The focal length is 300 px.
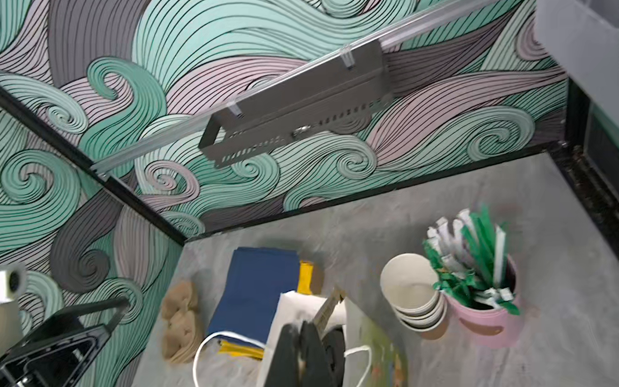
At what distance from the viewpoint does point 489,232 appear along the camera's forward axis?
461 mm

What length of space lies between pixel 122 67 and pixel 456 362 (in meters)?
0.88

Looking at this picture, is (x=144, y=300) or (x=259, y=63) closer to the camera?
(x=259, y=63)

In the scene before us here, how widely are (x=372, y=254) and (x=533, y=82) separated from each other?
1.591ft

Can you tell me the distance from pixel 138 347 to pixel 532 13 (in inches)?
49.40

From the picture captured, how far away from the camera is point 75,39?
0.62 m

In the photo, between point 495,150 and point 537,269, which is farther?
point 495,150

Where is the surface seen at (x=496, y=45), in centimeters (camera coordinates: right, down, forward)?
(35.8, -27.0, 58.2)

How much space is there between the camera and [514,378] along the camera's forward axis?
1.702ft

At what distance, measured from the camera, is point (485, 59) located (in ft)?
1.98

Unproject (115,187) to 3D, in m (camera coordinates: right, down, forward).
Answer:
(-0.626, -0.021, 0.956)

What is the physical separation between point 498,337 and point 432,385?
0.14m

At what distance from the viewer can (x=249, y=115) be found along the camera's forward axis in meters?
0.69

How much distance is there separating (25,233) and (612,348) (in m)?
1.18

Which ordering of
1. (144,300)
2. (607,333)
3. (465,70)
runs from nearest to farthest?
1. (607,333)
2. (465,70)
3. (144,300)

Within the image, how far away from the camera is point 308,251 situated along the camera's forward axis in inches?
33.46

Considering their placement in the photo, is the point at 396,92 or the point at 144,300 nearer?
the point at 396,92

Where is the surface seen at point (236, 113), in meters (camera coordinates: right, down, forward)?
(-0.169, -0.175, 0.688)

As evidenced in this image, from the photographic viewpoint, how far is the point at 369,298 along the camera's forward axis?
698 millimetres

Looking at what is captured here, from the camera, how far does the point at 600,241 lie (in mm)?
565

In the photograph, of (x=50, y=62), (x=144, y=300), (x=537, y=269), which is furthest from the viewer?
(x=144, y=300)

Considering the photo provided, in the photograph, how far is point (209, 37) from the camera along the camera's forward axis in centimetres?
60.3

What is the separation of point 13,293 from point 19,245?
578 millimetres
